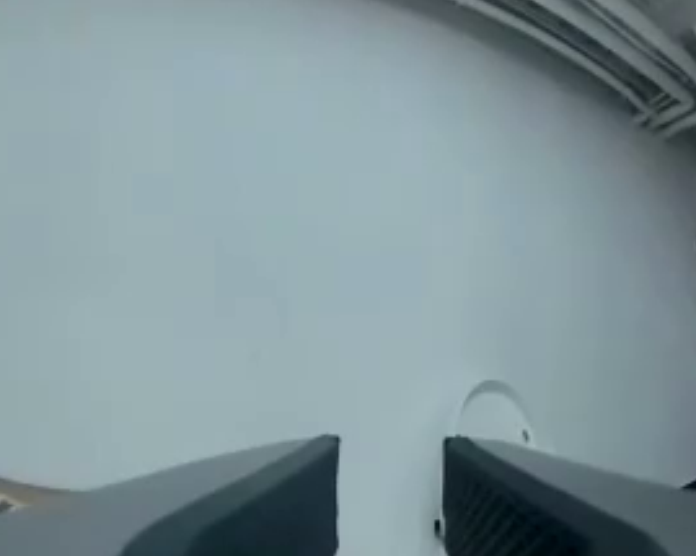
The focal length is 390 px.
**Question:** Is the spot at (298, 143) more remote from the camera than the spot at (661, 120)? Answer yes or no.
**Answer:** No

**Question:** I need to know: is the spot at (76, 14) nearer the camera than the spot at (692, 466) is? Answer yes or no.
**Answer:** Yes

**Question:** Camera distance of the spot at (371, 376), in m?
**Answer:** 1.104 metres

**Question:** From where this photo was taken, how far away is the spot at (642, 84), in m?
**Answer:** 1.774 metres

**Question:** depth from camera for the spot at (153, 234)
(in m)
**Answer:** 0.985 metres

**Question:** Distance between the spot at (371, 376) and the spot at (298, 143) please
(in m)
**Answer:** 0.732 metres

